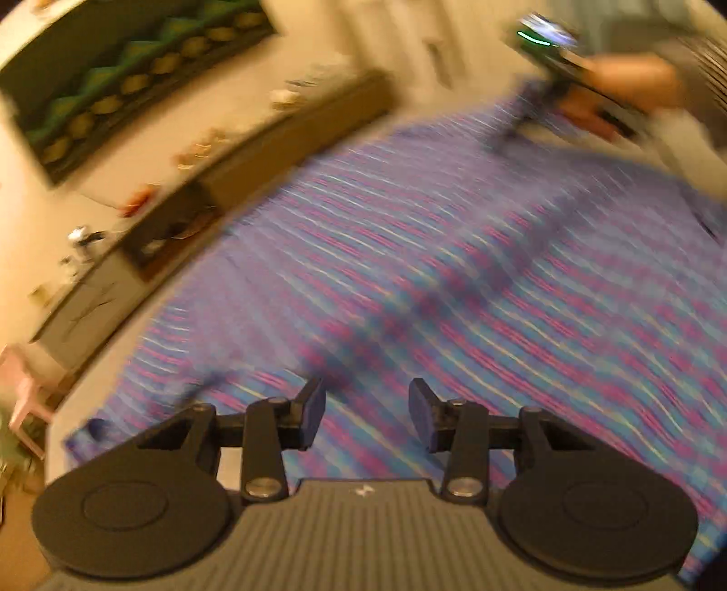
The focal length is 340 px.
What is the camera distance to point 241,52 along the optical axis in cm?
135.7

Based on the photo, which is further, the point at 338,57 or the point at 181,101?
the point at 338,57

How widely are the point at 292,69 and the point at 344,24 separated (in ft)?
1.681

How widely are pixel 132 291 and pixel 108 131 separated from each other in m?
0.819

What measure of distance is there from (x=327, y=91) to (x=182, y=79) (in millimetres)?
772

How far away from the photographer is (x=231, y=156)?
134.9 cm

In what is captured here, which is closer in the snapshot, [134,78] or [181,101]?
[134,78]

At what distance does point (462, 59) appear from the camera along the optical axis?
5.498 feet

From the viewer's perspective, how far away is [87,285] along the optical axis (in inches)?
44.47

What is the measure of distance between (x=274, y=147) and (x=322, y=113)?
317 millimetres

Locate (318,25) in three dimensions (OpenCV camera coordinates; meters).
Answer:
(-0.308, -1.760, 1.529)

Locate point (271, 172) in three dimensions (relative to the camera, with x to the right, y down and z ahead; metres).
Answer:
(-0.467, -0.668, 1.503)

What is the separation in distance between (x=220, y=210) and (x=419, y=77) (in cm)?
140.6

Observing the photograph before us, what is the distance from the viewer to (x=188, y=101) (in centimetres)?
135.0

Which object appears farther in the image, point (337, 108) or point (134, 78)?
point (337, 108)

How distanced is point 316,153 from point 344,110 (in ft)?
0.951

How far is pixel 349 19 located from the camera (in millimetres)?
1585

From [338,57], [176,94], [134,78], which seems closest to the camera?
[134,78]

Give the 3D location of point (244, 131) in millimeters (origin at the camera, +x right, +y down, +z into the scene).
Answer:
(-589, -855, 1381)

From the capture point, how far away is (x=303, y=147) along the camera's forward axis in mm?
1542

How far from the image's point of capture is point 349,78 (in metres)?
1.568

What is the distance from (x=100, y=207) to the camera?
4.231 feet

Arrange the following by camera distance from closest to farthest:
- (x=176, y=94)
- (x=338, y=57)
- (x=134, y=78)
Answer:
1. (x=134, y=78)
2. (x=176, y=94)
3. (x=338, y=57)
